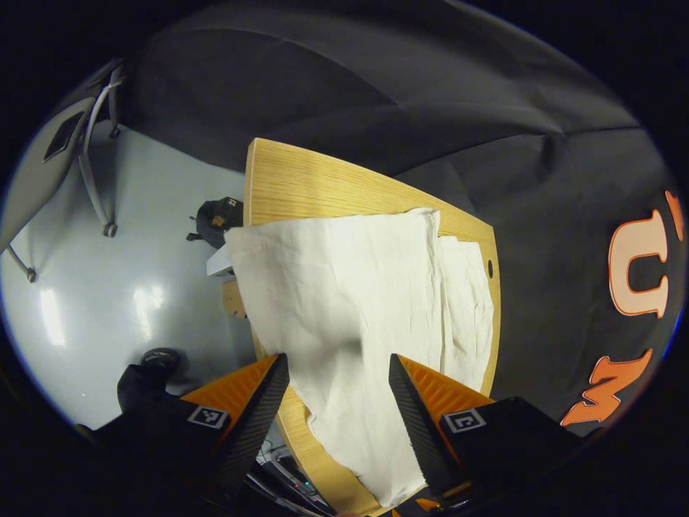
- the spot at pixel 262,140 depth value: 14.2 cm
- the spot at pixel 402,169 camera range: 65.4 cm
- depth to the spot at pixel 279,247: 14.3 cm
